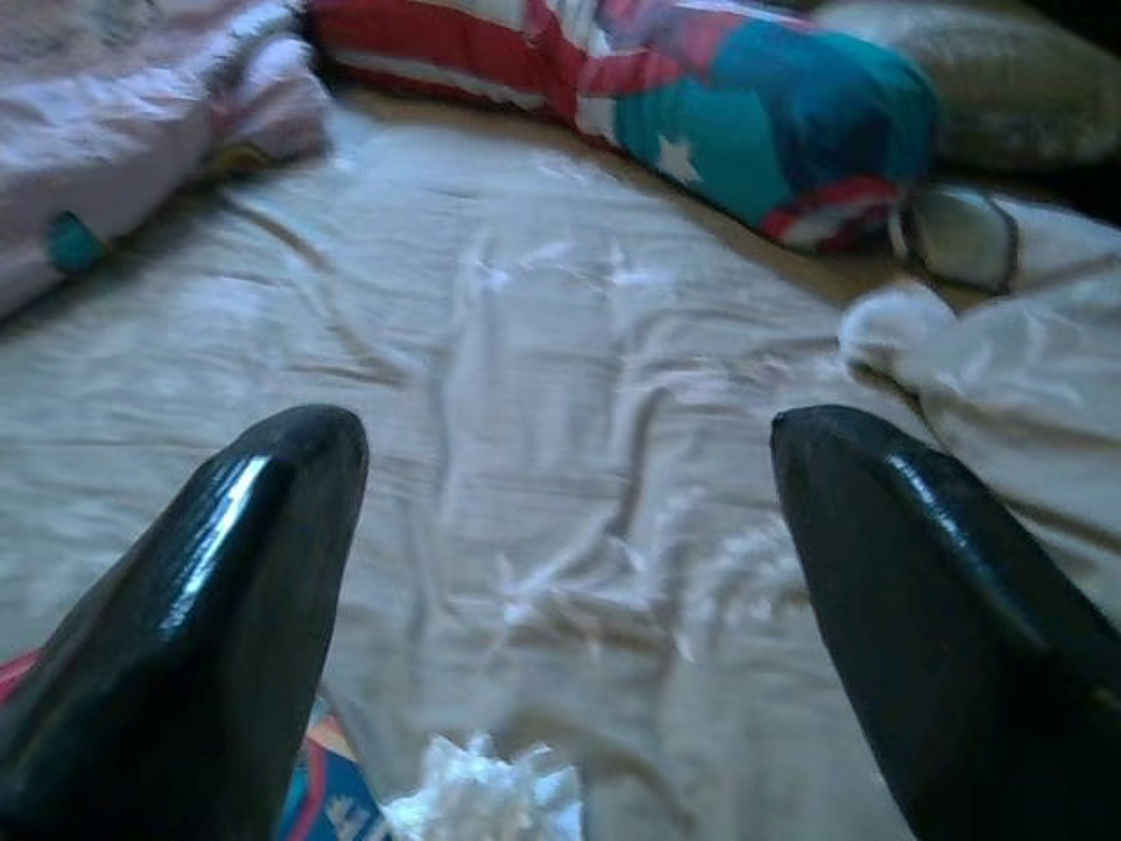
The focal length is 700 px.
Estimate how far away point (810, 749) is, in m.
0.366
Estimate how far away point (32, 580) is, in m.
0.399
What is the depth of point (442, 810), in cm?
32.3
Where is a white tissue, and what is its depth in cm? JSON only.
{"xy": [473, 796], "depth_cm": 32.8}
